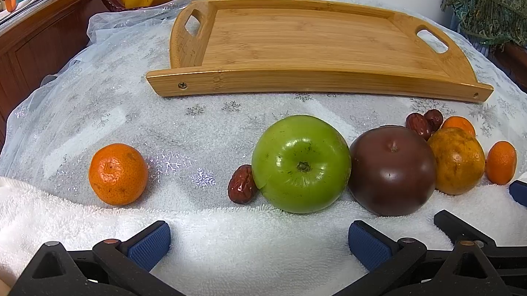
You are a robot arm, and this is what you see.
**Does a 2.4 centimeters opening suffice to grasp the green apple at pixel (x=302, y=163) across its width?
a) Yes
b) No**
b

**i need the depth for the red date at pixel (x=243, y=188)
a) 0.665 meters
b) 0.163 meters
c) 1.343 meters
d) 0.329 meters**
b

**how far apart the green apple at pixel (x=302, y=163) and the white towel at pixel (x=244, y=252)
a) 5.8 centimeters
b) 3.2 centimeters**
a

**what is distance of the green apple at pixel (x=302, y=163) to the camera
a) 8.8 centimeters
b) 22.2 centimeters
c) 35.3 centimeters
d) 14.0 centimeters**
d

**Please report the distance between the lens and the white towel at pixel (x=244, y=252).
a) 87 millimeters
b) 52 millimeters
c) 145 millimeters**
c

